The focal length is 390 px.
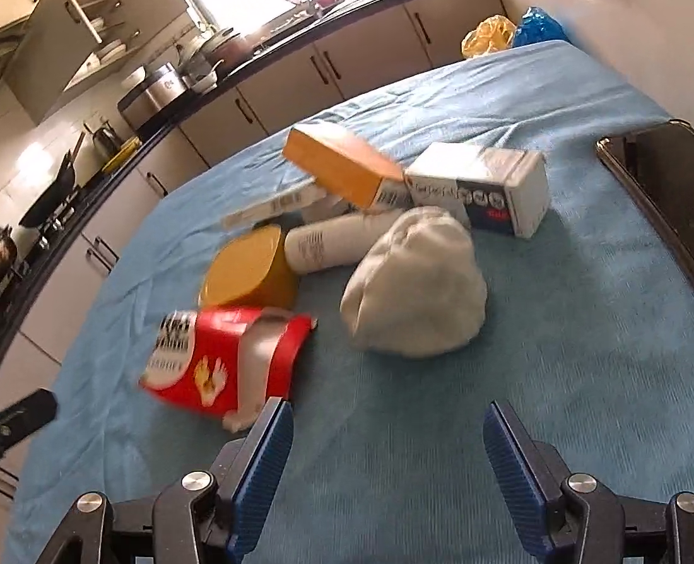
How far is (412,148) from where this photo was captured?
12.43 inches

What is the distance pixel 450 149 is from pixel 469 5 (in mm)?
1284

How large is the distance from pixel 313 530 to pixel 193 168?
1.727m

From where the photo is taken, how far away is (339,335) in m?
0.208

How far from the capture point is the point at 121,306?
16.25 inches

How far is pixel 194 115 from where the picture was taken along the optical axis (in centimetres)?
151.4

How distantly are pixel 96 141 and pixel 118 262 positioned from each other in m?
1.544

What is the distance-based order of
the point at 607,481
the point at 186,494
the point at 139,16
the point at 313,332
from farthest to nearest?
1. the point at 139,16
2. the point at 313,332
3. the point at 607,481
4. the point at 186,494

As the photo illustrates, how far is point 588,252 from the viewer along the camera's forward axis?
0.164m

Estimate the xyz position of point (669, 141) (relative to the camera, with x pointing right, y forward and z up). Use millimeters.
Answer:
(199, 169, 94)

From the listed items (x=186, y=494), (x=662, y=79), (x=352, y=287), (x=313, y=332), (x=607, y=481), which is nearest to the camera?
(x=186, y=494)

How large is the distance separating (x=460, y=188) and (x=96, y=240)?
1283 millimetres

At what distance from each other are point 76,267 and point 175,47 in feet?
4.808

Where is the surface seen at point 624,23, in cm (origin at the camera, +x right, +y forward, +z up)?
(37.7, 35.0, 38.3)

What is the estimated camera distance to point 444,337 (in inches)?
6.25

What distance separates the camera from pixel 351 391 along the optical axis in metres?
0.179

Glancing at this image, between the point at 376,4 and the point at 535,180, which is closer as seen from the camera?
the point at 535,180

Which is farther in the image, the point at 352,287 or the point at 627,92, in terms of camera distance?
the point at 627,92

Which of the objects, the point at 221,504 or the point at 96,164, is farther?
the point at 96,164

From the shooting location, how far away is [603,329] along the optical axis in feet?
0.445

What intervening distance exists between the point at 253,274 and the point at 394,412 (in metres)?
0.125

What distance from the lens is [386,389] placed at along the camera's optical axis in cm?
17.1

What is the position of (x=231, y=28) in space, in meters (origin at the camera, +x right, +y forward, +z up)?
(-0.589, 1.534, 1.231)
